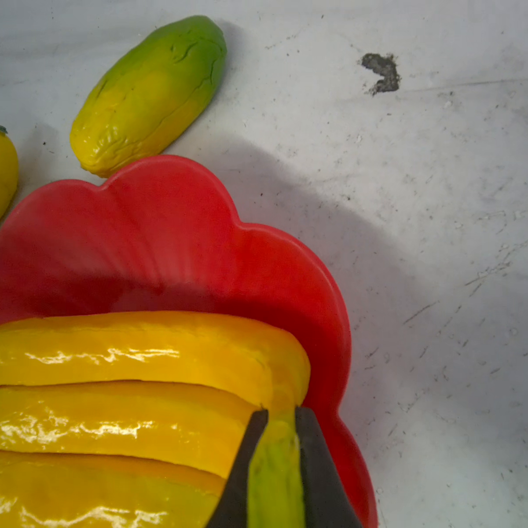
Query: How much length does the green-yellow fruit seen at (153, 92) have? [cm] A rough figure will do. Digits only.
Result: 12
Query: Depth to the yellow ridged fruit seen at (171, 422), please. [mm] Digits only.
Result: 132
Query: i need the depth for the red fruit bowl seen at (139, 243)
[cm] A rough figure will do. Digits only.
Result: 19
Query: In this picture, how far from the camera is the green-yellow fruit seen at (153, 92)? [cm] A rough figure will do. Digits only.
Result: 18
